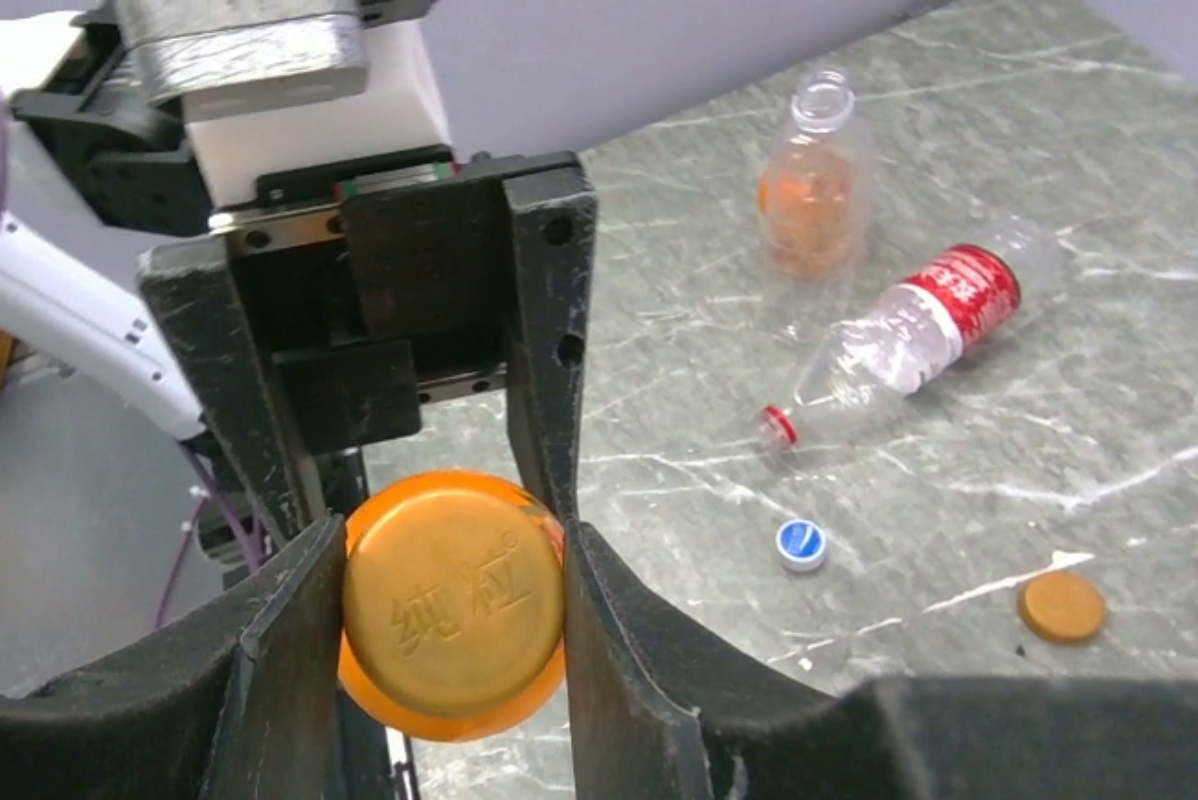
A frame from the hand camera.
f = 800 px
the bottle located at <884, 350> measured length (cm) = 23
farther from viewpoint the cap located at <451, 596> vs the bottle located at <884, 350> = bottle
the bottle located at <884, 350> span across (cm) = 6
